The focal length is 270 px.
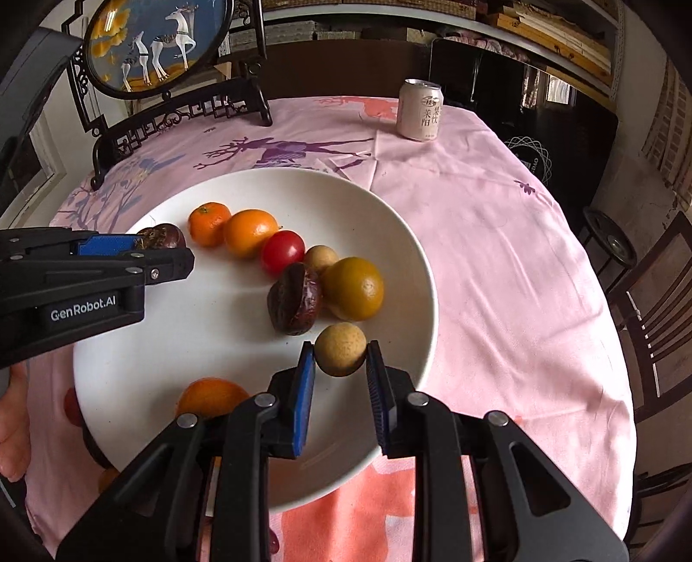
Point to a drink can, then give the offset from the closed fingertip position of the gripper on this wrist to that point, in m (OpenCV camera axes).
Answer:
(421,110), offset (0.109, -0.277, 0.176)

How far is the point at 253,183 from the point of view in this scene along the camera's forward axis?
22.0 cm

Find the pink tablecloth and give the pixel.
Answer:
[497,241]

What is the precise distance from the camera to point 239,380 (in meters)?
0.139

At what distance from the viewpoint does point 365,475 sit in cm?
11.1

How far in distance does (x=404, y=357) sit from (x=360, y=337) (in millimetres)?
28

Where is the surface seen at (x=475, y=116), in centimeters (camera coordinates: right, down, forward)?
(29.6, -37.1, 45.4)

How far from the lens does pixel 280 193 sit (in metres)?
0.219

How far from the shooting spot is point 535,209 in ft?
0.768

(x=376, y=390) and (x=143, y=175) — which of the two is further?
(x=143, y=175)

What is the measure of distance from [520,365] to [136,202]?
1.449 ft

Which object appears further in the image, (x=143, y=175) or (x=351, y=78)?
(x=351, y=78)

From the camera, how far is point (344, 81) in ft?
2.810

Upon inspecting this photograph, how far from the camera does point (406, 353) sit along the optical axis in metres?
0.128

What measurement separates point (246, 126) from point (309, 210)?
12.73 inches

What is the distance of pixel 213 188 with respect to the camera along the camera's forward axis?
216 millimetres

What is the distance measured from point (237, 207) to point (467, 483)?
26.6 cm

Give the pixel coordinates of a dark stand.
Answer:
(159, 39)

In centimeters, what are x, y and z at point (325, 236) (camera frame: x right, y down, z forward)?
(-1.3, -3.5, 20.2)

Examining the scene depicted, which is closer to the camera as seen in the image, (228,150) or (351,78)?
(228,150)

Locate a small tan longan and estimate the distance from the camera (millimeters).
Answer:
(340,349), 111 millimeters
